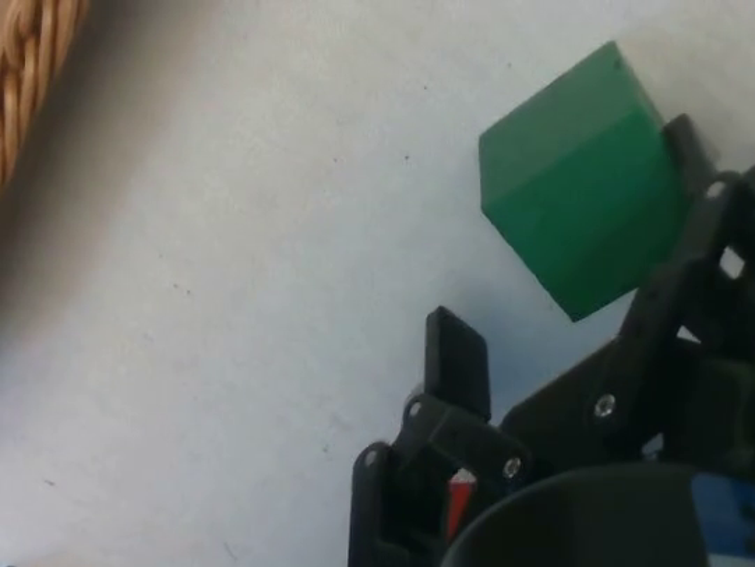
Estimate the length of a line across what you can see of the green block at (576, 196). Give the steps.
Actual span ≈ 4.8 cm
Edges: (511, 243), (662, 135)
Apparent span = sqrt((662 - 511)^2 + (243 - 135)^2) = 186 px
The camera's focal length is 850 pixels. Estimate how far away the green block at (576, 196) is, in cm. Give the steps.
Depth = focal length * actual span / apparent span = 850 * 4.8 / 186 = 21.9 cm
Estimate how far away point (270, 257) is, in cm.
29.9
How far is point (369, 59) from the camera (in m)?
0.26
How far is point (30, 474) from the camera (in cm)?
36.7
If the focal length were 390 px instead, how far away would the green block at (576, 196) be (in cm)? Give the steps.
Depth = focal length * actual span / apparent span = 390 * 4.8 / 186 = 10.1 cm
